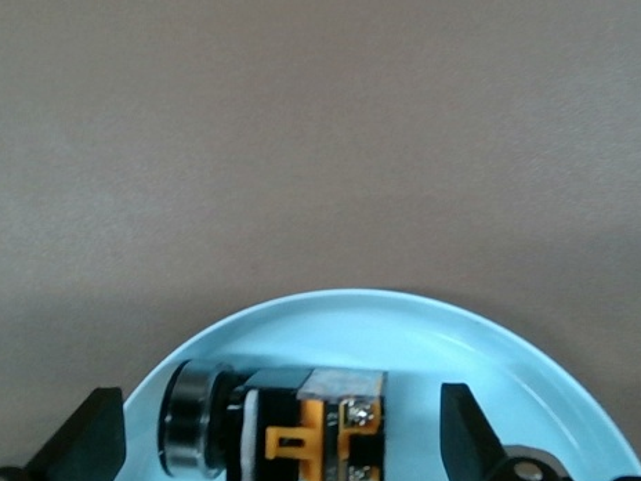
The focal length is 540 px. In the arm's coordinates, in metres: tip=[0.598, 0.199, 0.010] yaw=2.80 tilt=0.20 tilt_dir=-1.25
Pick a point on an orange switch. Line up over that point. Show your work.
Orange switch: pixel (282, 436)
Going straight down, the gripper lands at: (285, 396)
Offset right in the picture ≈ 0.003 m
Offset up in the picture ≈ -0.004 m
Picture right, in the arm's axes = (cos(yaw), sin(yaw)) = (cos(2.80), sin(2.80)) = (-0.942, 0.335)
Picture up, in the arm's axes = (-sin(yaw), cos(yaw)) = (-0.335, -0.942)
Move = offset right × picture right + offset up × picture up = 0.003 × (-0.942, 0.335) + (-0.004) × (-0.335, -0.942) = (-0.001, 0.005) m
Goal = tip + move = (0.598, 0.199) + (-0.001, 0.005) = (0.597, 0.204) m
Distance to move = √((-0.001)² + 0.005²) = 0.005 m
Lined up before the move (within 0.02 m)? 0.005 < 0.02, so yes
